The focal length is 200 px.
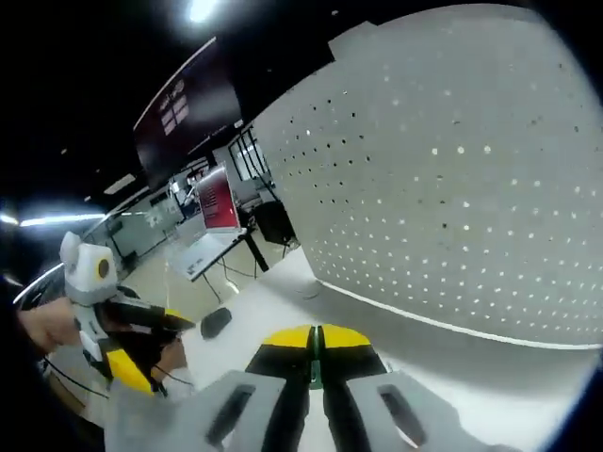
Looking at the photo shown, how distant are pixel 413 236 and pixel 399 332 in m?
0.166

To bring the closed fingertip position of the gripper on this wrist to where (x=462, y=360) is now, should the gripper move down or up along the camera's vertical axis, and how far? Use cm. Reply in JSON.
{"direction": "down", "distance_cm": 12.3}

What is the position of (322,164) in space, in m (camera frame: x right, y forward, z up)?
(0.013, 0.259, 0.091)

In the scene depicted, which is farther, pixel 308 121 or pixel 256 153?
pixel 256 153

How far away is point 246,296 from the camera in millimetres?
511

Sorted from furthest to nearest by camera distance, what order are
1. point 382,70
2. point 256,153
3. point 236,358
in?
point 256,153, point 236,358, point 382,70

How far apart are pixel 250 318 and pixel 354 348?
41.3 cm

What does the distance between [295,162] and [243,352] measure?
370mm

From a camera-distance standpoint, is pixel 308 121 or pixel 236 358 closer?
pixel 308 121

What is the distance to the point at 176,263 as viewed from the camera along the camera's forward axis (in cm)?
67.8

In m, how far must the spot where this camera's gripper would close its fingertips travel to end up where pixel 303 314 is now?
0.284

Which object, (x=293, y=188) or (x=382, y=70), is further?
(x=293, y=188)

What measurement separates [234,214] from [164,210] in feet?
20.093

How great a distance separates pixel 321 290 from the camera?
436 mm

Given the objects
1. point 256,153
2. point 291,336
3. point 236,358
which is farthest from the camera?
point 256,153

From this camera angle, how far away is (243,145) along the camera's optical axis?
5576mm

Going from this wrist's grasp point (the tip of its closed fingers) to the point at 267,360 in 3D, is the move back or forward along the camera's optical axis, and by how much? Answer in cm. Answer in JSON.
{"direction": "back", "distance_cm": 6.2}

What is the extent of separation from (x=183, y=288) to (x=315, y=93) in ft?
11.328

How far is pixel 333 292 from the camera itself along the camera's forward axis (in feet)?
1.367

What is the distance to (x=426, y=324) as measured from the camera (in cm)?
25.8

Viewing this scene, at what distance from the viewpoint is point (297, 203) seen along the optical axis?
356 millimetres

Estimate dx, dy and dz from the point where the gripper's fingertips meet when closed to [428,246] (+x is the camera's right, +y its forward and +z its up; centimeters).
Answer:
(12.2, 7.6, 3.8)

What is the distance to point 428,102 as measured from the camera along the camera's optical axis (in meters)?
0.124

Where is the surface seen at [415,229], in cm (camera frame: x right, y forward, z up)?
(11.6, 20.8, 0.2)

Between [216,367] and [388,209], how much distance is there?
42.5 centimetres

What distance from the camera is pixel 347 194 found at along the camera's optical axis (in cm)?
25.8

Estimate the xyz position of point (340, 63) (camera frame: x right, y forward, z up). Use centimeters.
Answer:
(2.9, 15.4, 17.7)
